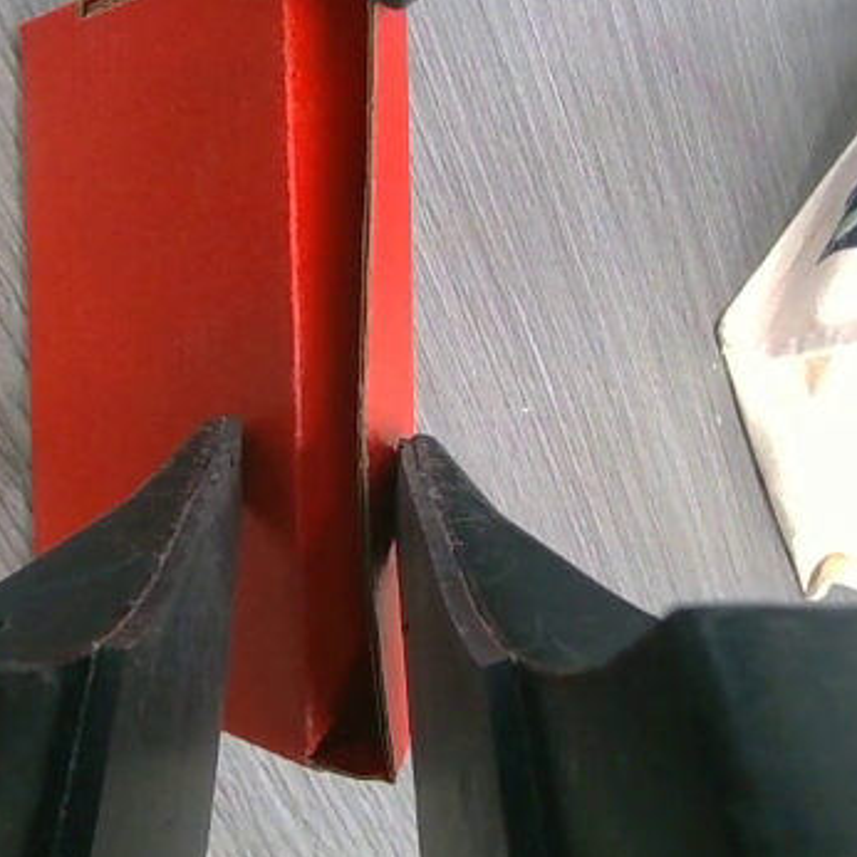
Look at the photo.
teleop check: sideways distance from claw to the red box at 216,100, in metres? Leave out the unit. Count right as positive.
-0.015

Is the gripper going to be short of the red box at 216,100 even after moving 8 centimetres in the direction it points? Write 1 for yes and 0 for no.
0

